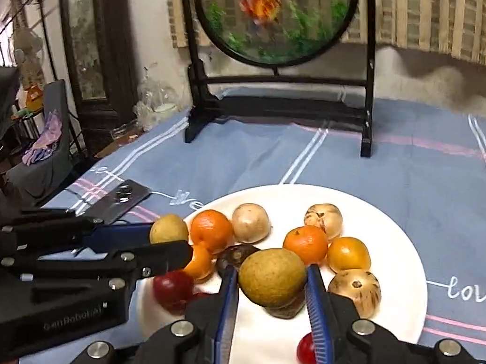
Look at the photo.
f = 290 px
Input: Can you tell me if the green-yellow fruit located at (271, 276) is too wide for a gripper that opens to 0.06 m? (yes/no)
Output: No.
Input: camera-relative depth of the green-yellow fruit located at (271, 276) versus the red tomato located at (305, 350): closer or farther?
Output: closer
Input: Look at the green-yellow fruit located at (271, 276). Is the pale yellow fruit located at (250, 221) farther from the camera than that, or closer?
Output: farther
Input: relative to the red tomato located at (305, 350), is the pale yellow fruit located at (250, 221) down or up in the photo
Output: up
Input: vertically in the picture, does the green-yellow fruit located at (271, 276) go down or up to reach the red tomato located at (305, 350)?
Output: down
